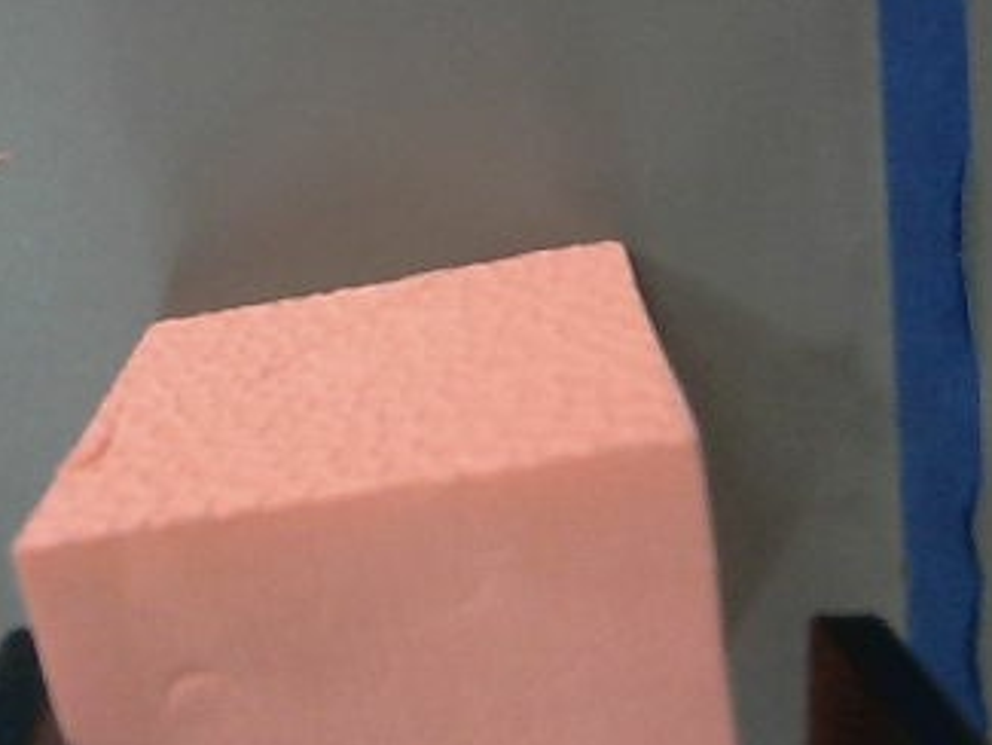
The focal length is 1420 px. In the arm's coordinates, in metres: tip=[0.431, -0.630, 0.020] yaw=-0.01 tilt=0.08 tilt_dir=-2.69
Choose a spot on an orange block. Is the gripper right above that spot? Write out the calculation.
Orange block: pixel (404, 621)
Where the gripper would land: (438, 673)
Gap right in the image ≈ -0.002 m
Gap up in the image ≈ 0.026 m
Image right, in the arm's axes = (cos(yaw), sin(yaw)) = (cos(-0.01), sin(-0.01)) = (1.000, -0.010)
Image up, in the arm's axes = (-sin(yaw), cos(yaw)) = (0.010, 1.000)
Move = gap right · image right + gap up · image up = -0.002 · (1.000, -0.010) + 0.026 · (0.010, 1.000) = (-0.002, 0.026) m
New position = tip + move = (0.431, -0.630) + (-0.002, 0.026) = (0.429, -0.604) m
Distance to move = √((-0.002)² + 0.026²) = 0.026 m
Lined up (within 0.02 m)? 0.026 ≥ 0.02, so no
